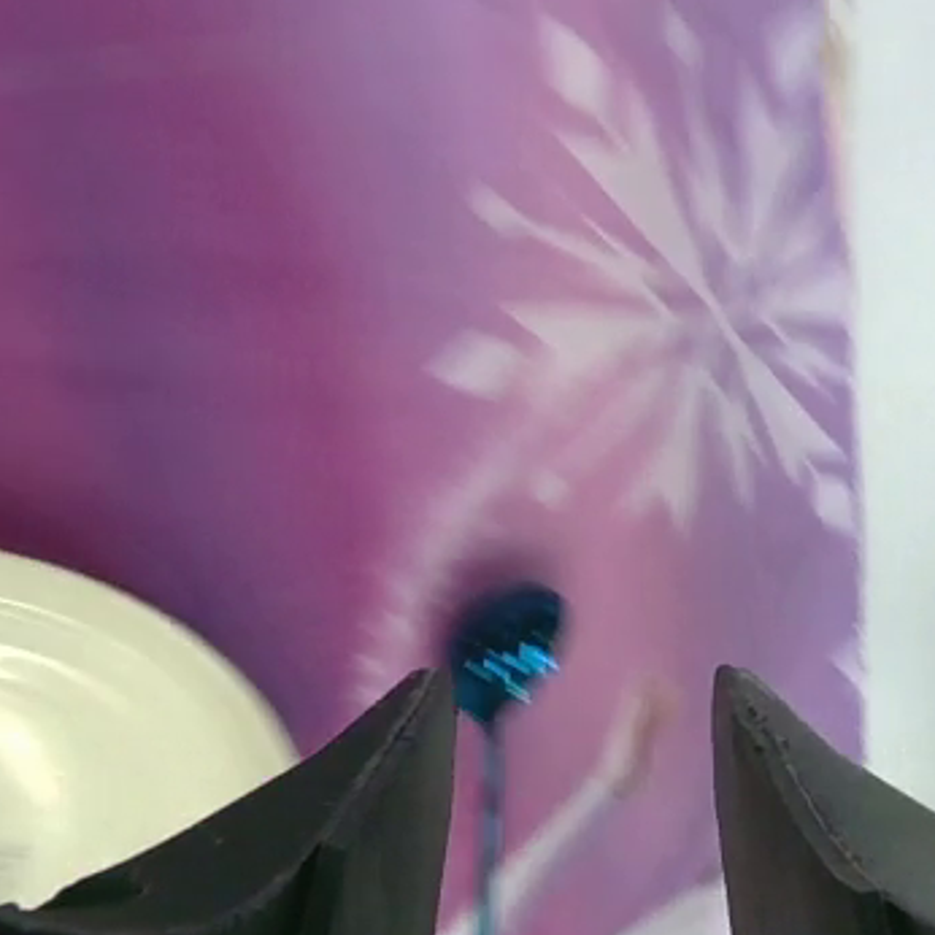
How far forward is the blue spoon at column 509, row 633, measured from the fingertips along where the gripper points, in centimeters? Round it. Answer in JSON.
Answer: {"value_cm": 11}
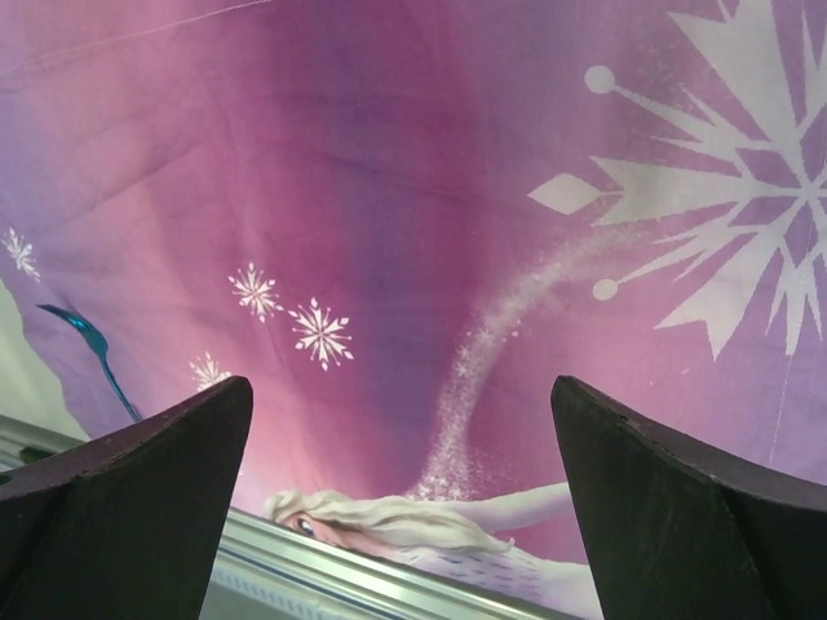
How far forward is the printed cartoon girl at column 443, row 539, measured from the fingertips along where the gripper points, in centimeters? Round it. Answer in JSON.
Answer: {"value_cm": 2}
